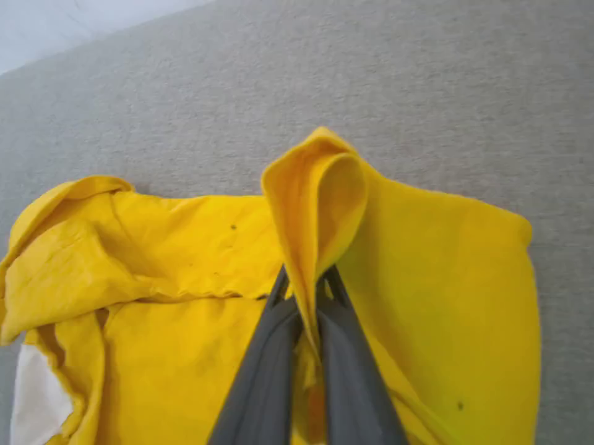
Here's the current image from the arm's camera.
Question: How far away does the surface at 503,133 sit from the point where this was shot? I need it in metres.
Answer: It's about 0.152 metres away.

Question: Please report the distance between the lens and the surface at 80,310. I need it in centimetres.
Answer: Looks like 17.2 centimetres.

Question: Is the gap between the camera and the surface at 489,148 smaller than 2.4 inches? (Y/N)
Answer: N

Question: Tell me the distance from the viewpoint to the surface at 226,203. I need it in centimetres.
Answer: I'd estimate 18.1 centimetres.

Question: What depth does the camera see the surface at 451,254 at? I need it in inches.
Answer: It's roughly 5.0 inches from the lens.

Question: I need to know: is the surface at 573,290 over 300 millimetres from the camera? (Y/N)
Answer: N

